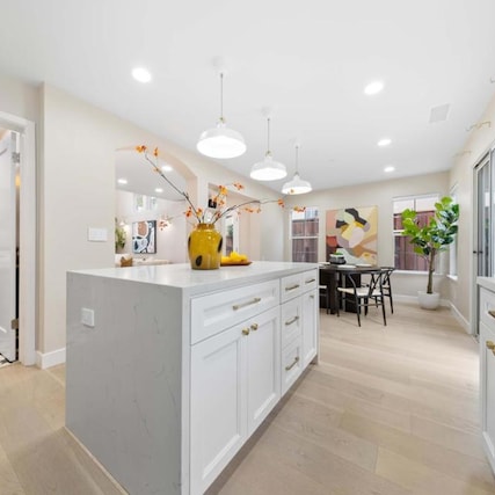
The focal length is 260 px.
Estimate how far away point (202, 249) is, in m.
1.527
